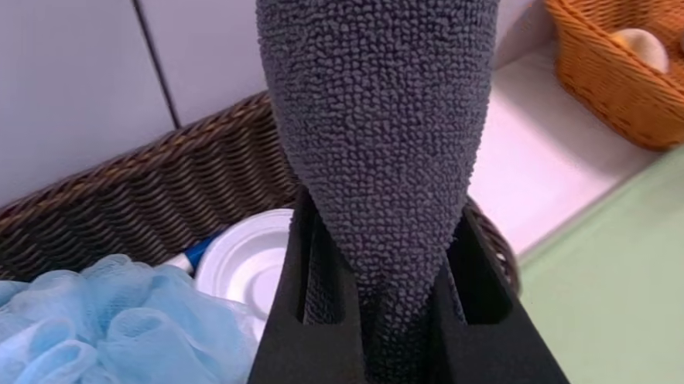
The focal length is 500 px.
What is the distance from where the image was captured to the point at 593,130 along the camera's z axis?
0.472 m

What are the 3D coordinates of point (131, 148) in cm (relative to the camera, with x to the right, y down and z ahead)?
(-12.8, -2.6, 29.9)

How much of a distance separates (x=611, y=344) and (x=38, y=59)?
0.388m

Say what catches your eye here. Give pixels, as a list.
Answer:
- grey cloth (381, 62)

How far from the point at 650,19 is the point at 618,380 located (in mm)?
408

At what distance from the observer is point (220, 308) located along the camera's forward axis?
252 mm

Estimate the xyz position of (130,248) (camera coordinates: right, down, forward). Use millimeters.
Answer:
(-144, 39, 337)

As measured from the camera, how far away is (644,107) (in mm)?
414

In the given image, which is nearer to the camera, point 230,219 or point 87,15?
point 87,15

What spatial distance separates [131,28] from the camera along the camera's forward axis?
0.240 meters

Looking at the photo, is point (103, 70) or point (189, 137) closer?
point (103, 70)

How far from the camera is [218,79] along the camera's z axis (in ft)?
0.981

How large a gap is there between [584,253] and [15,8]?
393mm

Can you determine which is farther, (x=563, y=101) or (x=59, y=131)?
(x=563, y=101)

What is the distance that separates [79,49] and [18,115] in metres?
0.046

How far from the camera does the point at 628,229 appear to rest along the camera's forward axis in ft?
1.319

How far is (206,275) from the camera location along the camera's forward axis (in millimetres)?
317

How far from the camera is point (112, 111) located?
0.885ft
